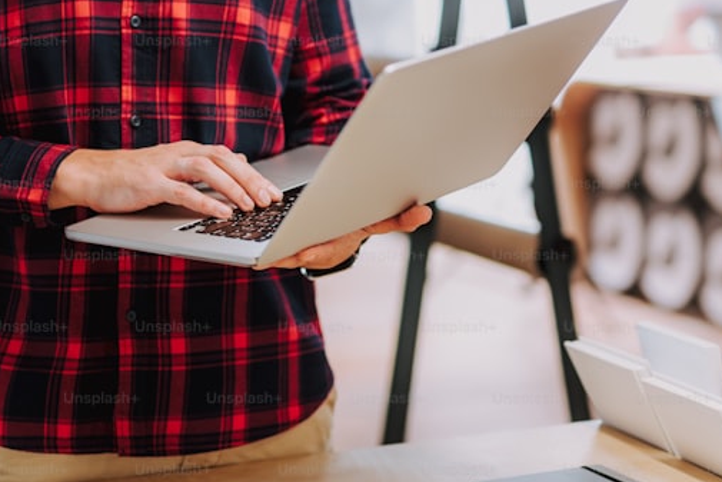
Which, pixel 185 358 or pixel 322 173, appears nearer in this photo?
pixel 322 173

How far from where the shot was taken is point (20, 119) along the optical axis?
1725mm

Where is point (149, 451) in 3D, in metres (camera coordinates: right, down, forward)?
(-0.27, 0.27, 1.74)

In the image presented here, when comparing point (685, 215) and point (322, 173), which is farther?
point (685, 215)

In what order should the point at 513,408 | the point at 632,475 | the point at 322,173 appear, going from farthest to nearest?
the point at 513,408
the point at 632,475
the point at 322,173

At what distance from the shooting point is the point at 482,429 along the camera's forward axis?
166 inches

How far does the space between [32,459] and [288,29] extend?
68cm

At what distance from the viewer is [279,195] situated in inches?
60.8

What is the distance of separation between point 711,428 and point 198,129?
739 millimetres

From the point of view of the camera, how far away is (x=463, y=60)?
131 centimetres

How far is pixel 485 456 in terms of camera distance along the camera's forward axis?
1.66 metres

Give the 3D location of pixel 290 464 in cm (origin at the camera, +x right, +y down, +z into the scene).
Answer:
(-8, 27, 163)

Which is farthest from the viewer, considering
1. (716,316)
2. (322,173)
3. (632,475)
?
(716,316)

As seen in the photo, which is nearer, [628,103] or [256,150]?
[256,150]

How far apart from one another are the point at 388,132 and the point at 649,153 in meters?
4.46

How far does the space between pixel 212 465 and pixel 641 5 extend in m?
6.11

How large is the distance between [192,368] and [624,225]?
167 inches

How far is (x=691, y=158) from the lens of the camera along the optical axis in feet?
17.8

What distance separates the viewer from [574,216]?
5.96m

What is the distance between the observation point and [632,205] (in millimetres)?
5738

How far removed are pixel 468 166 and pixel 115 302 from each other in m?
0.50

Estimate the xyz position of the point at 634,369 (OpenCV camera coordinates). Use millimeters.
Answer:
(320, 151, 1625)

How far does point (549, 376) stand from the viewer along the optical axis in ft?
15.9
